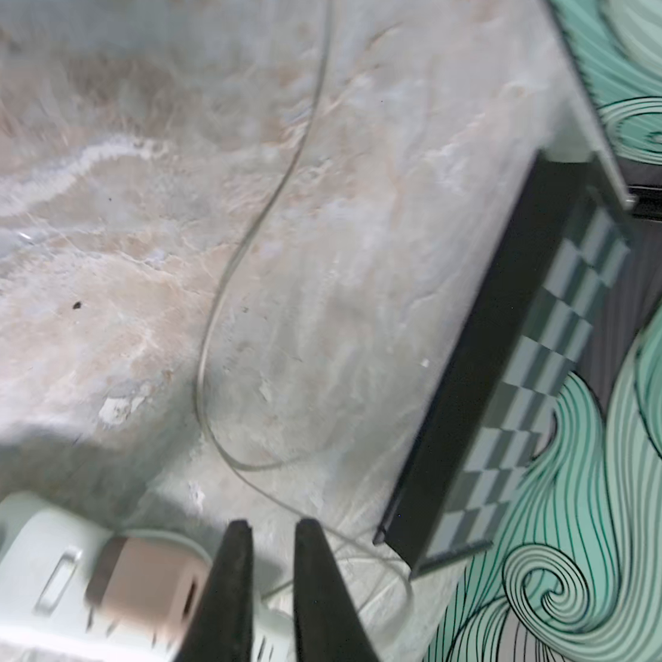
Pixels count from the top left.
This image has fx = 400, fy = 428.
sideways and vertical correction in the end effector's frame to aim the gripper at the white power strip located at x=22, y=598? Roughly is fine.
0.09 meters to the left; 0.06 meters down
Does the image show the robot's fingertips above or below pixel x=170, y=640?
above
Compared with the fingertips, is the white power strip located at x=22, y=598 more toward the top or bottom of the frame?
bottom
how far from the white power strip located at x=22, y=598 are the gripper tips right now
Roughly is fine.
roughly 0.11 meters
